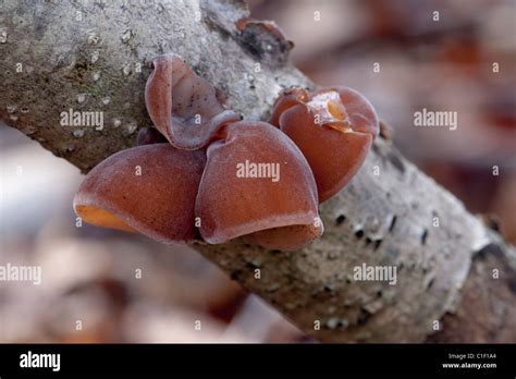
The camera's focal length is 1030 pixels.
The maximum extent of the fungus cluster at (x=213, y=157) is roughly 7 cm.
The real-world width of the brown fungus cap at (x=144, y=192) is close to 3 cm.
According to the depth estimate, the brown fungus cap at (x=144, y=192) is 23 cm from the camera.
